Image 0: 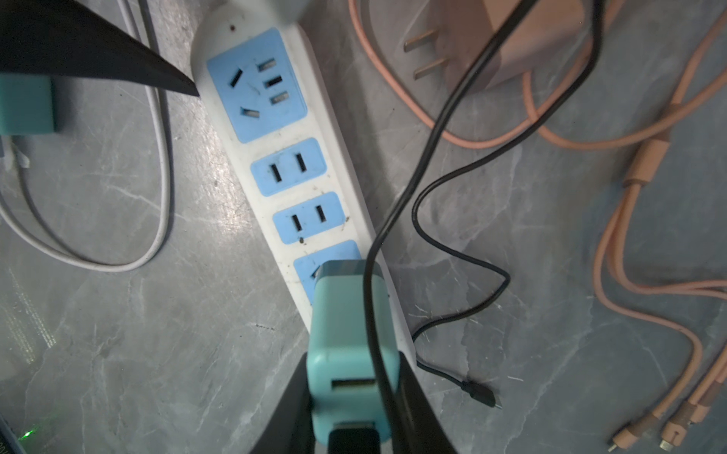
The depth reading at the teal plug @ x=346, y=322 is 76 mm.
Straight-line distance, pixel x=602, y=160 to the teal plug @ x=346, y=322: 163 mm.
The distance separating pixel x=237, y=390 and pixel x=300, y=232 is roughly 145 mm.
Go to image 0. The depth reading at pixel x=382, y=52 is 129 mm.
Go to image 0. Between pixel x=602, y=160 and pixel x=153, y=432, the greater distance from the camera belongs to pixel x=153, y=432.
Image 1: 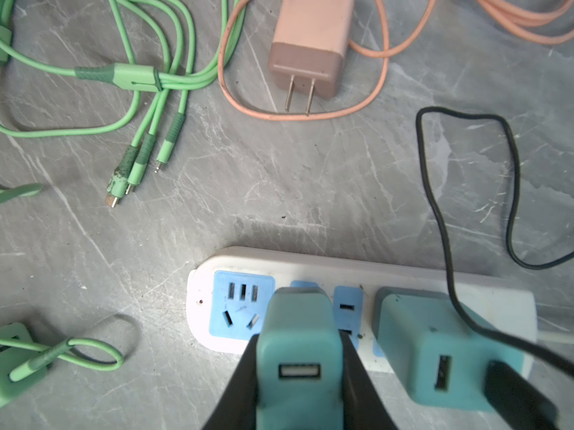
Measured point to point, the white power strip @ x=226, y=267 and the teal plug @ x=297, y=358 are 74 mm apart.
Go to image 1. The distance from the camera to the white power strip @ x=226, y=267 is 134 mm.
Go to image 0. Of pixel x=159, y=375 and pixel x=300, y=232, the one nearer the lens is pixel x=300, y=232.
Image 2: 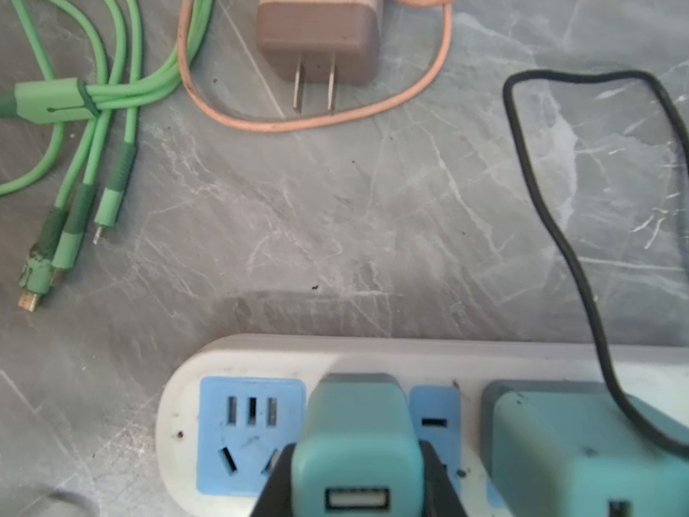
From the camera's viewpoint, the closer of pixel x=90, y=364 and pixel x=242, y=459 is pixel x=242, y=459.
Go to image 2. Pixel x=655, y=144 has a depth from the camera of 141 mm.
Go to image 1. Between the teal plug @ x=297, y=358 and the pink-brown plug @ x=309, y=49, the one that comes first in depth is the teal plug.
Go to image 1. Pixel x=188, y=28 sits 160 mm from the camera.
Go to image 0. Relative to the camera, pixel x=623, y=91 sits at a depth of 130 mm.
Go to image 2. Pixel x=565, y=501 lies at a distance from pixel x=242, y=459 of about 89 mm.
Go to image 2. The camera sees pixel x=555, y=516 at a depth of 70 mm.
